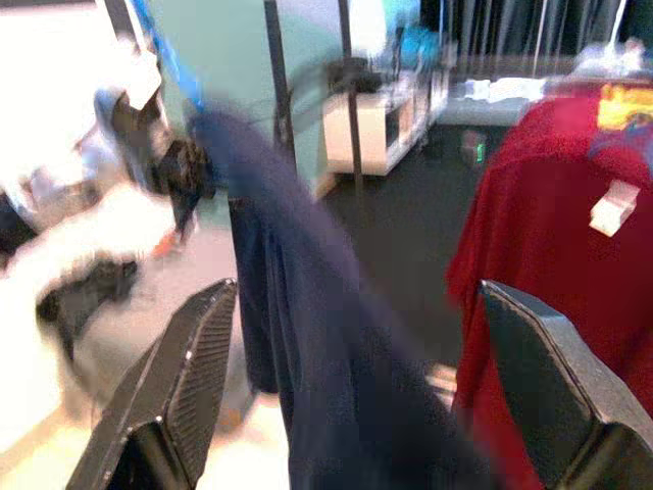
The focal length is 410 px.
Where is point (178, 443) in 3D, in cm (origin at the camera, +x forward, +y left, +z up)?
(7.1, 2.6, -3.6)

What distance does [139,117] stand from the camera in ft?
1.049

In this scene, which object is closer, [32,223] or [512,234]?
[32,223]

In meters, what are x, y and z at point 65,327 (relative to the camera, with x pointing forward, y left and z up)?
(0.967, 0.613, -0.216)

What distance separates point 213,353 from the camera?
0.090m

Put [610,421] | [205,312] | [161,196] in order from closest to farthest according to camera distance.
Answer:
[610,421]
[205,312]
[161,196]

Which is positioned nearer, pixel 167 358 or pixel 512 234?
pixel 167 358

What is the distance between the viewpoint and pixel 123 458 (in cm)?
6.4

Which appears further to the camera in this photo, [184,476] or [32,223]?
[32,223]

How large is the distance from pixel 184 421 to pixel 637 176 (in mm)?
486

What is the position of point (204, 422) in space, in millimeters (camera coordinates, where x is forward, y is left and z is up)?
(82, 24, -37)

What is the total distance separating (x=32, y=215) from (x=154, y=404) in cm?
39.0

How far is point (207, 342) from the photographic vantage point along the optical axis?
0.286 ft

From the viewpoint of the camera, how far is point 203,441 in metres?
0.082

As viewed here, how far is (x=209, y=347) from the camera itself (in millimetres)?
87

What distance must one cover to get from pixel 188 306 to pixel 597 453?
83 millimetres

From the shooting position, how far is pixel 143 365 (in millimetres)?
77

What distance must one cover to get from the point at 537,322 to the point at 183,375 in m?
0.072

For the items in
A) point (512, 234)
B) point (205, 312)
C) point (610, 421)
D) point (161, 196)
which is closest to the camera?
point (610, 421)

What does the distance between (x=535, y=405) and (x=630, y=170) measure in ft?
1.434

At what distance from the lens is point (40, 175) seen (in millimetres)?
374

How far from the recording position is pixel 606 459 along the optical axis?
68 millimetres

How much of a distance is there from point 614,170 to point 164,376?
19.53 inches
